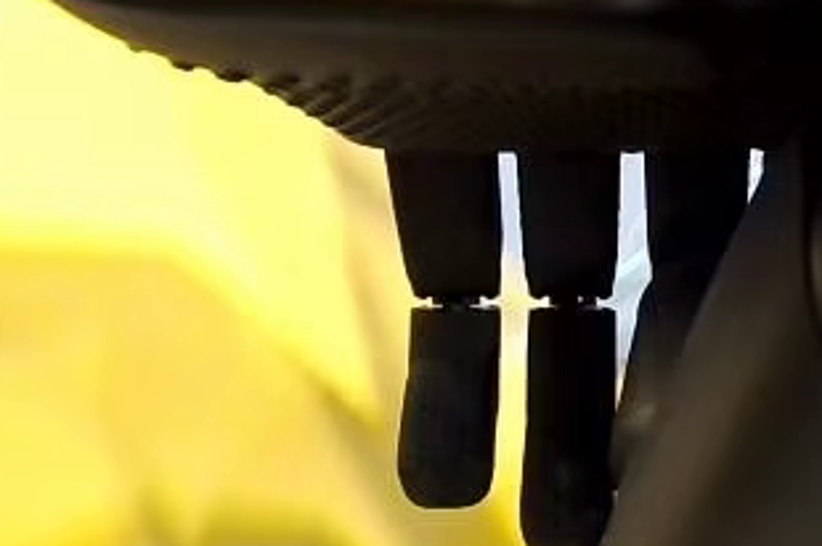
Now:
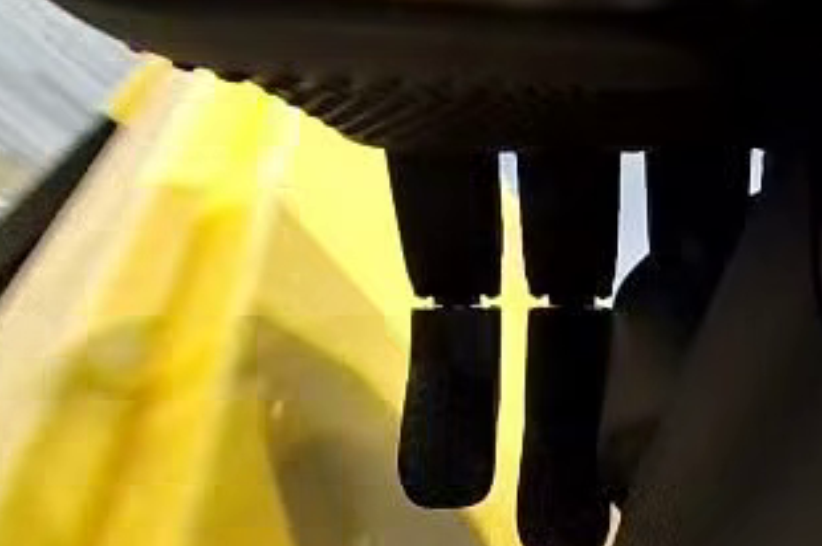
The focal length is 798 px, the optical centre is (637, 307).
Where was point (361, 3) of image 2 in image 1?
on the gripper
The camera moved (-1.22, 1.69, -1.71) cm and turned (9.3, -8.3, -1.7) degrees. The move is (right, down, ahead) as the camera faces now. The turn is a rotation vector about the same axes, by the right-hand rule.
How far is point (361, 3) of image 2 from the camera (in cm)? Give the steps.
Match in image 1: it moves with the camera, so can't triangulate
Depth ≈ 5.4 cm
